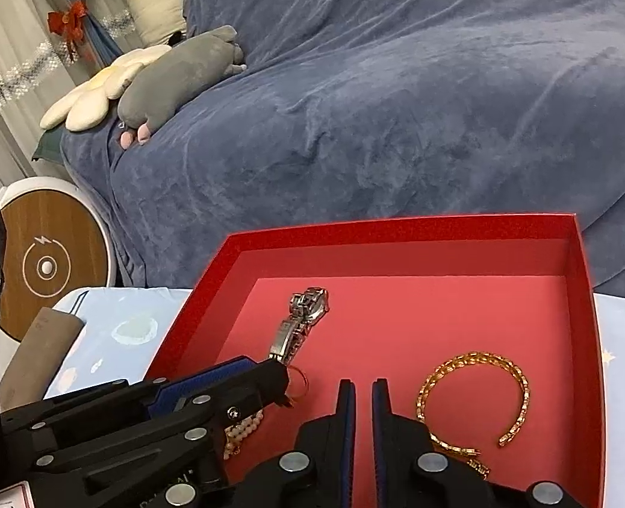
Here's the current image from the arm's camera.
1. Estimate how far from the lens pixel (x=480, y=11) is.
Around 654 millimeters.
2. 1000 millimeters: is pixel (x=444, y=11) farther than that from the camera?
no
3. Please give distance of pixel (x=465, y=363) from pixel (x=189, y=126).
approx 840 millimeters
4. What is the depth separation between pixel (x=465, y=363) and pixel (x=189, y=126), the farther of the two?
Just about 650 millimeters.
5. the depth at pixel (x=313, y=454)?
Depth: 82 millimeters.
